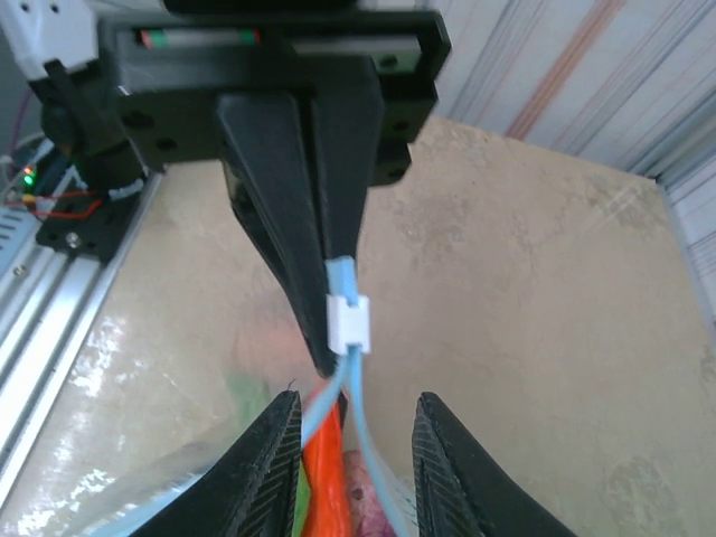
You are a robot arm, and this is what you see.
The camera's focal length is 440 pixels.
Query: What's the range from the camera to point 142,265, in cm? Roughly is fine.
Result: Around 43 cm.
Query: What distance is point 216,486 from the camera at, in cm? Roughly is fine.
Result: The camera is 6 cm from point 216,486.
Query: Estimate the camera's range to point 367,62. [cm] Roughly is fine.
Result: That's 13 cm.
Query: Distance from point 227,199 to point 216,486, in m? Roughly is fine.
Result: About 0.46 m, straight-line.
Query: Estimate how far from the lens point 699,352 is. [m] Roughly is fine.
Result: Around 0.55 m.
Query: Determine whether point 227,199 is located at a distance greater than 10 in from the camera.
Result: yes
